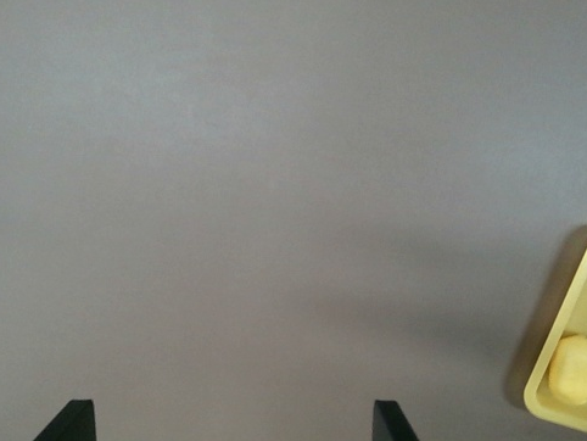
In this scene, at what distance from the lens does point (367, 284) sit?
0.63m

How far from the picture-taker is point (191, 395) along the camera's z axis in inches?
25.94

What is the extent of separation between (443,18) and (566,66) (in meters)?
0.15

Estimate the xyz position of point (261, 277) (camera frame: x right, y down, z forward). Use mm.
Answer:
(-44, 77, 634)

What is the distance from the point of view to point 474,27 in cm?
58.6

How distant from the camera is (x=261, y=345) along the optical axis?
25.38 inches

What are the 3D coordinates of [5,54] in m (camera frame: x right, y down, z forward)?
(-0.382, -0.221, 0.616)

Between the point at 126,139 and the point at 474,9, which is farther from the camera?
the point at 126,139

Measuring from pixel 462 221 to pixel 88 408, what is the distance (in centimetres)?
55.0

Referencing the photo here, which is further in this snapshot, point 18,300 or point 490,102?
point 18,300

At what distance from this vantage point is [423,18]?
0.59m

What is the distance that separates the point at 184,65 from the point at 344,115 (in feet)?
0.70

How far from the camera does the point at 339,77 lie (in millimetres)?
600

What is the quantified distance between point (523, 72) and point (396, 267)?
0.907ft

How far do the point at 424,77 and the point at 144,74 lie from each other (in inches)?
13.85

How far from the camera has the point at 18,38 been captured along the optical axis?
2.010 feet

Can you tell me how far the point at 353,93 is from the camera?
602 millimetres

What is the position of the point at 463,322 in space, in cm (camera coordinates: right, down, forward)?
(22.4, 13.5, 62.8)

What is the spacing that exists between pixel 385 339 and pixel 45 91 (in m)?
0.56

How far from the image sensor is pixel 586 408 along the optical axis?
632 mm

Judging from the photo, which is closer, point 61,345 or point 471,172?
point 471,172
